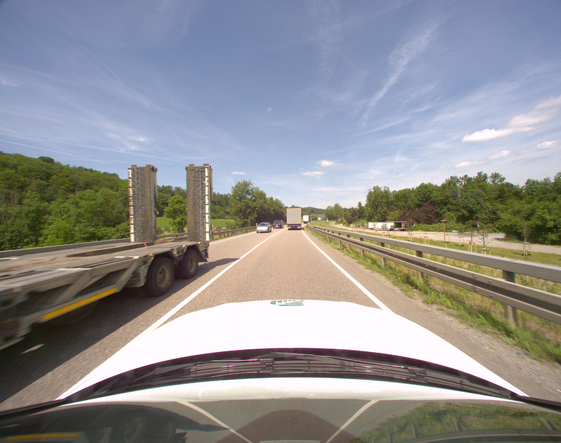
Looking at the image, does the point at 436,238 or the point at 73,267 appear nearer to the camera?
the point at 73,267

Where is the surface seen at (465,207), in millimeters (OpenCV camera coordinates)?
(55535, -3770, 64277)

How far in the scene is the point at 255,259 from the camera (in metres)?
8.75

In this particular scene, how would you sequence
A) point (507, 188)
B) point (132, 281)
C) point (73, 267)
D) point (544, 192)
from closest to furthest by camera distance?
1. point (73, 267)
2. point (132, 281)
3. point (544, 192)
4. point (507, 188)

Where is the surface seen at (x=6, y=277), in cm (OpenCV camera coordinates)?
(-301, 62, 227)

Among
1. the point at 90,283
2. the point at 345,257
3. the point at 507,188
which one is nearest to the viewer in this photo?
the point at 90,283

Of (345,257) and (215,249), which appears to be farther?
(345,257)

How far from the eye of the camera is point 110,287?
3.08 m

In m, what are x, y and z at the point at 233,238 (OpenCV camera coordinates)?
(-4.95, 1.75, 20.34)

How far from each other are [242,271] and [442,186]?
93.7 meters

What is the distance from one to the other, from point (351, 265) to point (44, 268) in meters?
7.17

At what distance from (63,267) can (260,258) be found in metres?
6.48

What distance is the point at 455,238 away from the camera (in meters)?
48.8

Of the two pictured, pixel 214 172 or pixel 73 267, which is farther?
pixel 214 172

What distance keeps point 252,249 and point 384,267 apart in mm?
7213

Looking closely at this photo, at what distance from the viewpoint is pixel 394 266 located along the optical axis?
6968 mm

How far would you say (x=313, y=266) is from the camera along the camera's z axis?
7141 millimetres

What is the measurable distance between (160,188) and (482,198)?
83.0m

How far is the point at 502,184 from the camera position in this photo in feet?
207

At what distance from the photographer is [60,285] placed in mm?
2556

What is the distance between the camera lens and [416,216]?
256 ft

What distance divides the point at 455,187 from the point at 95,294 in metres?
93.4

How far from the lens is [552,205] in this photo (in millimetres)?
37104
